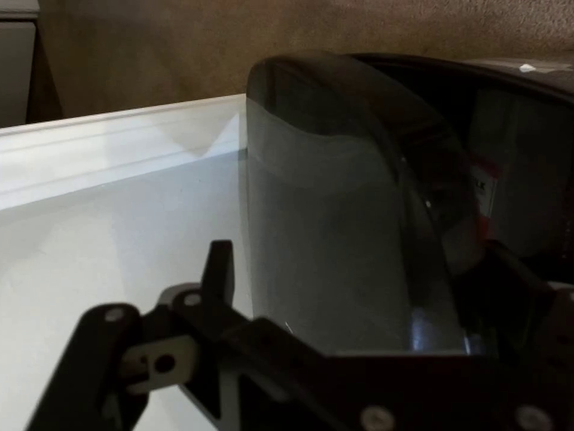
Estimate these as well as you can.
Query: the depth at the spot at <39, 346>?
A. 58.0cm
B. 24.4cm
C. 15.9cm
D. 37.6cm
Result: D
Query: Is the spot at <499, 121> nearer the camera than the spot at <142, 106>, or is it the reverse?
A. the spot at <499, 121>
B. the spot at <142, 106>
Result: A
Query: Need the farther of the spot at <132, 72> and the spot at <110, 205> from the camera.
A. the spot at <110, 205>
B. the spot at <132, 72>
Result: B
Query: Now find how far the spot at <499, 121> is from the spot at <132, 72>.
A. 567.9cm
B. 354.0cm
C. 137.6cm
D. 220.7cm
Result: C
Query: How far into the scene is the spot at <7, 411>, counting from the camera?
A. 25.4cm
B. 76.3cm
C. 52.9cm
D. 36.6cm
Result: D
